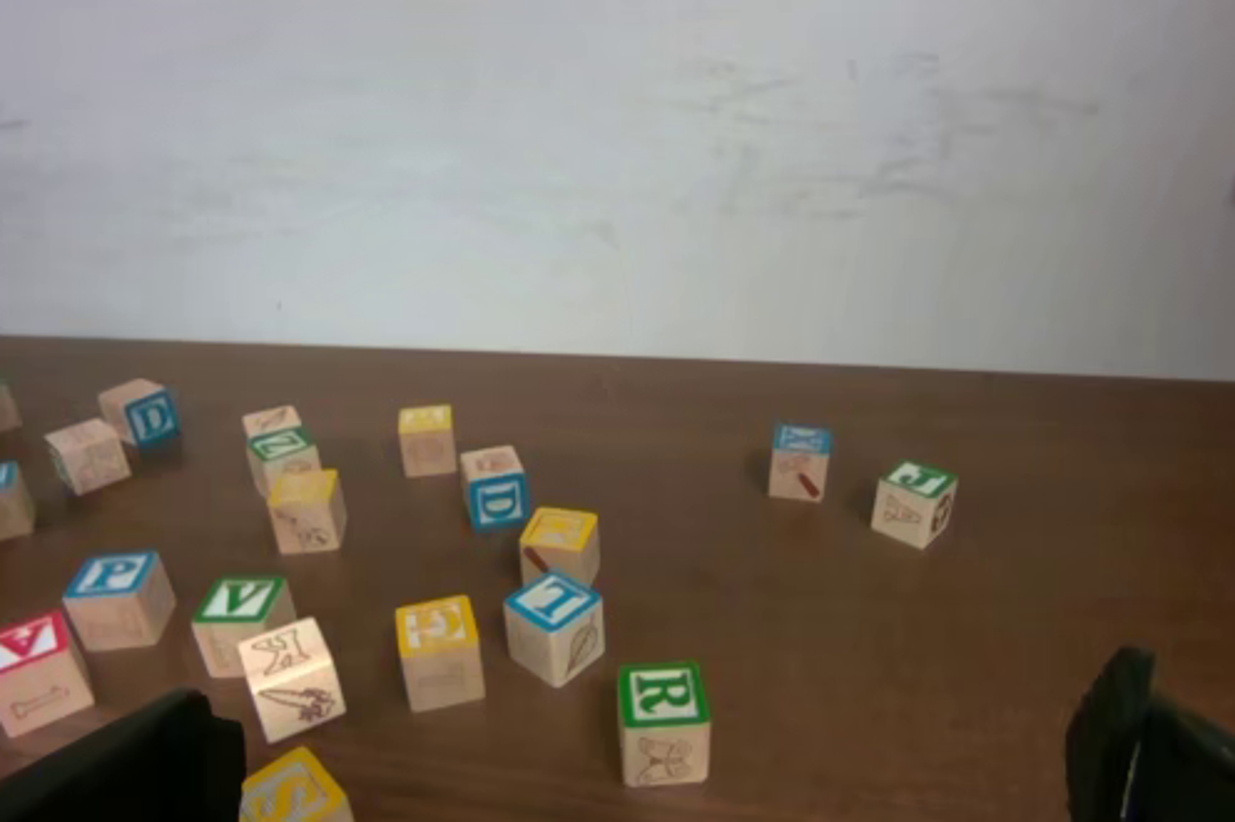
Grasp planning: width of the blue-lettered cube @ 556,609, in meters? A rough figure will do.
0.04 m
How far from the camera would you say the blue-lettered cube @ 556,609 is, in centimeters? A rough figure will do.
33 cm
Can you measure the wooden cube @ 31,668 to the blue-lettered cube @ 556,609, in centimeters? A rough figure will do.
20 cm
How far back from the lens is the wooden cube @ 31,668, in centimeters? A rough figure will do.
31 cm
